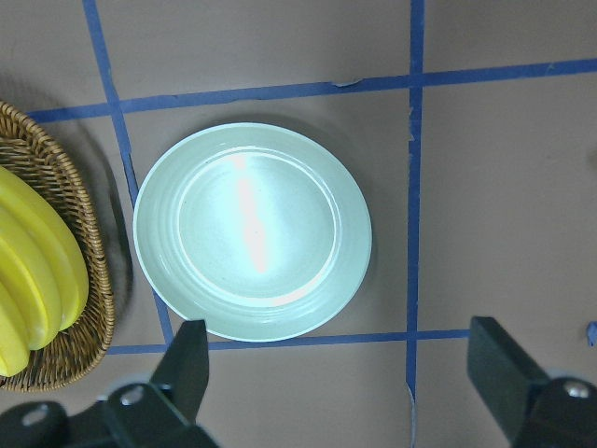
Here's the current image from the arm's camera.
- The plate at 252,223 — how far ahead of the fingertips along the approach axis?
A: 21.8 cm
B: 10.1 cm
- A
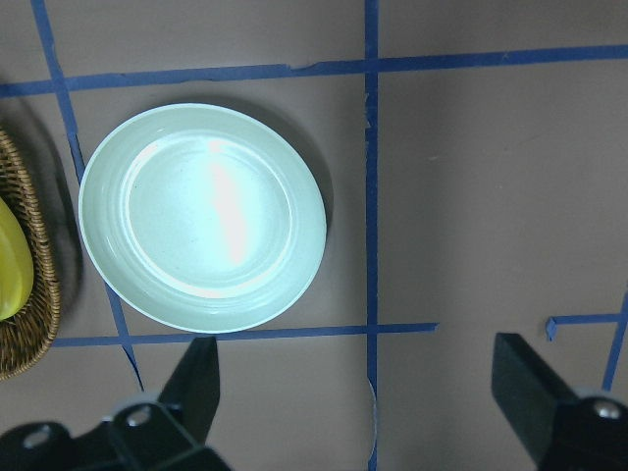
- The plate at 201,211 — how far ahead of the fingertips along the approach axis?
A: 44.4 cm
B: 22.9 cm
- B
